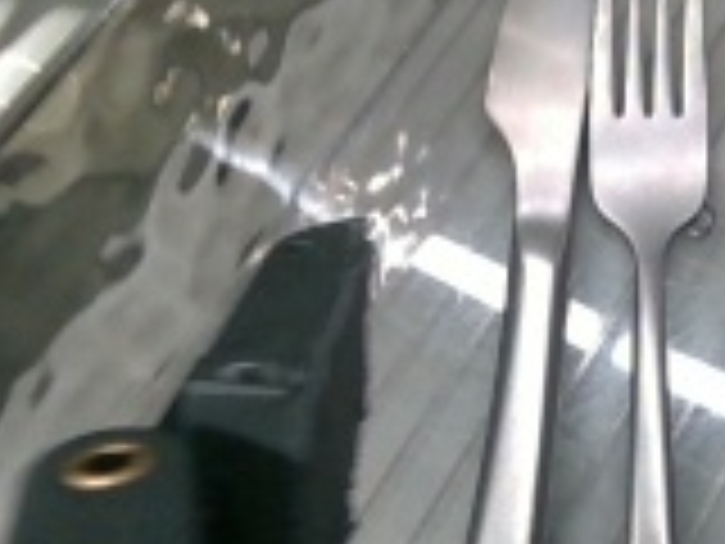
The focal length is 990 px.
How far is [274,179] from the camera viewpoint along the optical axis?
201 mm

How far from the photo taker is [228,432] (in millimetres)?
74

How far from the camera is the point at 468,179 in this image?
0.20 metres

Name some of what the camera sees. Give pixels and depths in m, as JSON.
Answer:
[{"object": "knife", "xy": [532, 224], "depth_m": 0.191}, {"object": "fork", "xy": [650, 242], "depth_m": 0.184}]

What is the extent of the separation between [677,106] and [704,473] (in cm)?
7.4

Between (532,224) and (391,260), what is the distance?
0.094ft

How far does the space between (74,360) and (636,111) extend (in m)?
0.12

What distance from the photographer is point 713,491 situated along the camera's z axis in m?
0.17

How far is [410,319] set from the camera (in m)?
0.19

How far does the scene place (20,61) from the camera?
0.16 metres

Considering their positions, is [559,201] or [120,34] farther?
[559,201]

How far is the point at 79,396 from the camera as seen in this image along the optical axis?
7.53 inches

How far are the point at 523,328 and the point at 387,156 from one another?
4.8 centimetres

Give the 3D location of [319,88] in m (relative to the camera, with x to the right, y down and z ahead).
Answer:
(-0.008, -0.037, 0.200)

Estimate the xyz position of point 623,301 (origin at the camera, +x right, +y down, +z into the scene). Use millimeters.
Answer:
(49, 6, 183)

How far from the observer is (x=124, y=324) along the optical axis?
0.624 ft
